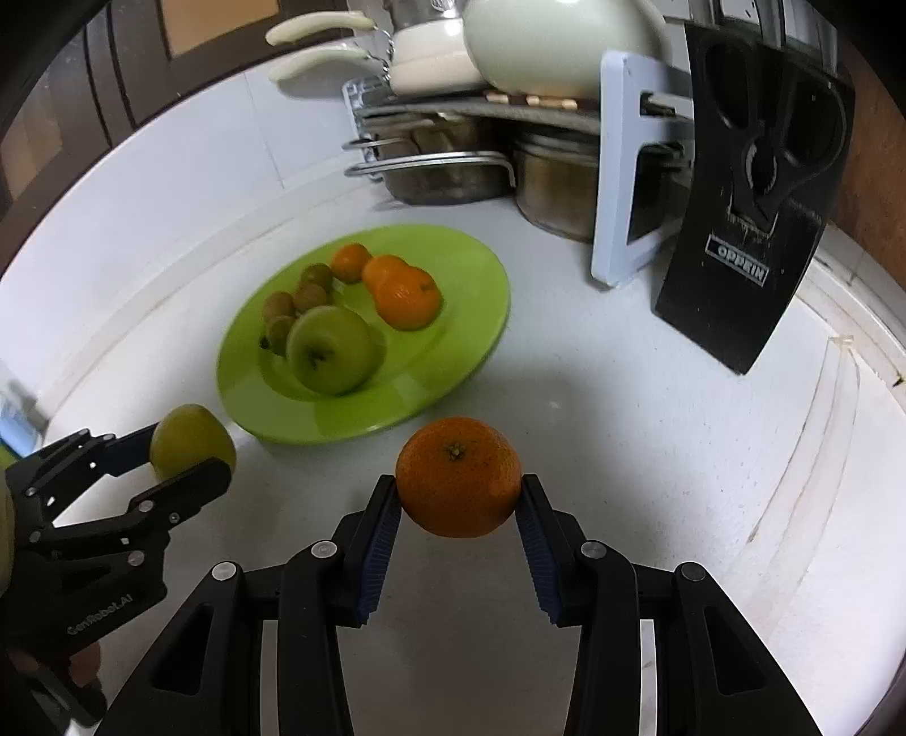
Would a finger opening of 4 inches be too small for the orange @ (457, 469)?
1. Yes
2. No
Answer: 2.
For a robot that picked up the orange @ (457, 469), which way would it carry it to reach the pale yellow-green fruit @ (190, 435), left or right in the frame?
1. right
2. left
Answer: 2.
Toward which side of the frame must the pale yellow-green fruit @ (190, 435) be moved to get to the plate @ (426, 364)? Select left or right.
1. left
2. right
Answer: 2.
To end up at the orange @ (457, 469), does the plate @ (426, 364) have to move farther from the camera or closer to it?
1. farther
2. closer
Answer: 2.
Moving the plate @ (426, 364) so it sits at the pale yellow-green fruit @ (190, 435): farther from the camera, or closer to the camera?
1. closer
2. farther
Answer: 1.
